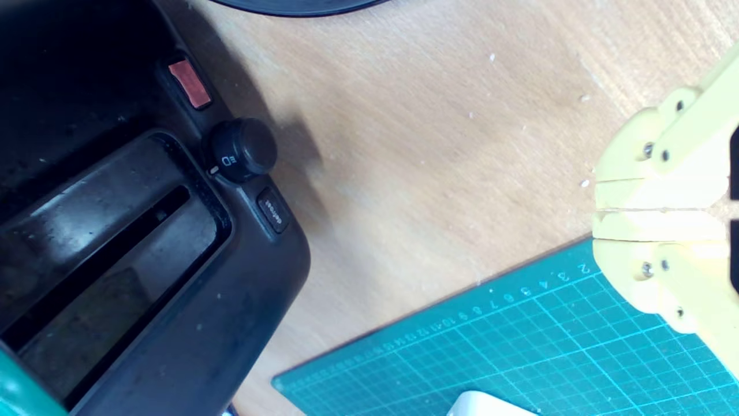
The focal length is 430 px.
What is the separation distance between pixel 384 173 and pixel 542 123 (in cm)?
10.4

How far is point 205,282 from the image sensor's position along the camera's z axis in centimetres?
22.8

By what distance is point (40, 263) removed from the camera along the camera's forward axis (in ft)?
0.551

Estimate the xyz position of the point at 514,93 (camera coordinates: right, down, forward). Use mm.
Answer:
(87, -66, 239)

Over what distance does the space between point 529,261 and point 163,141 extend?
0.241 metres

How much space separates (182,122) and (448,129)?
0.155 meters

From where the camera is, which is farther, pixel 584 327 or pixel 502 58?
pixel 584 327

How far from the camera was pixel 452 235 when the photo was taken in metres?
0.306

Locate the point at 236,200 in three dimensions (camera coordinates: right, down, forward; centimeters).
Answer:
(-7.2, -0.8, 25.7)

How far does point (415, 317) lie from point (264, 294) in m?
0.151

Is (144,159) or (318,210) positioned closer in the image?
(144,159)

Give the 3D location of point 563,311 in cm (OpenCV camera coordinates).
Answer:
(14.5, 6.9, 30.4)

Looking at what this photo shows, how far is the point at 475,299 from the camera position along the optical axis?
12.92 inches

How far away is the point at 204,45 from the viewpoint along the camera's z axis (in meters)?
0.295

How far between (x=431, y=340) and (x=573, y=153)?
0.658 ft

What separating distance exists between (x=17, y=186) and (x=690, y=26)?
296 mm

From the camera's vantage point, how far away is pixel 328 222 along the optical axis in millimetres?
343

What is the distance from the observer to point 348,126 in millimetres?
289

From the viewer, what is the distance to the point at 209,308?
22.9 centimetres

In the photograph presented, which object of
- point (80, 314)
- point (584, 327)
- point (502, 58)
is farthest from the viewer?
point (584, 327)

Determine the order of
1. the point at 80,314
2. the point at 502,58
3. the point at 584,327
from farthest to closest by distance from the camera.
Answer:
the point at 584,327, the point at 502,58, the point at 80,314

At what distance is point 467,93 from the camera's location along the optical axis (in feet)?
0.813

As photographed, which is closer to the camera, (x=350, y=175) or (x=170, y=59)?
(x=170, y=59)
